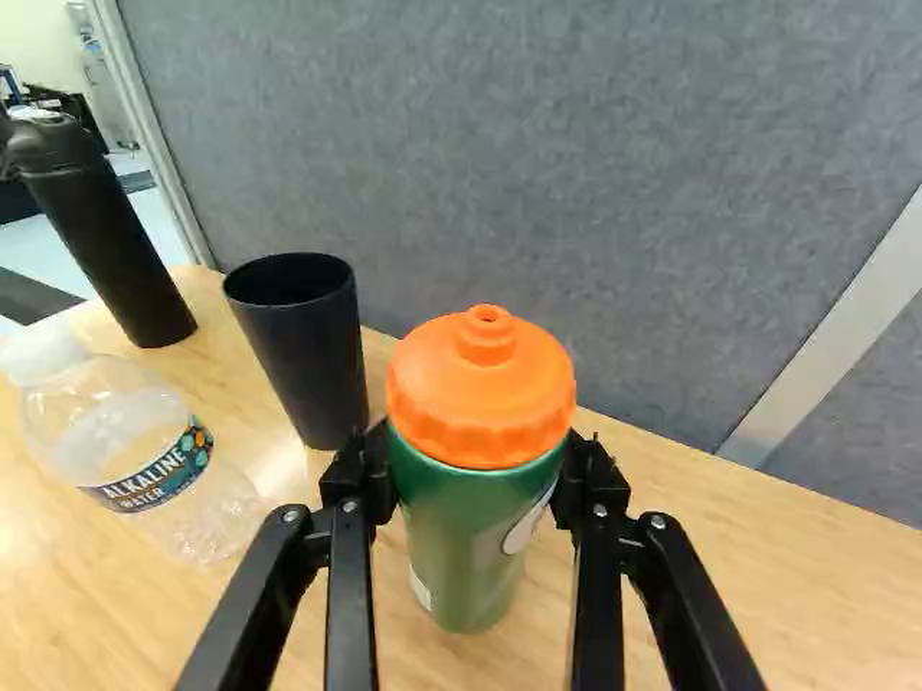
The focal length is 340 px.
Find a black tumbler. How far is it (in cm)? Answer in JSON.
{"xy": [290, 284], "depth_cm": 28.8}
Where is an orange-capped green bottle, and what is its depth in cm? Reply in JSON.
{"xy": [481, 387], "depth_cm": 10.5}
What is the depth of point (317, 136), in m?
0.383
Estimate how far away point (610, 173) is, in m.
0.284
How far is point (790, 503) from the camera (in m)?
0.314
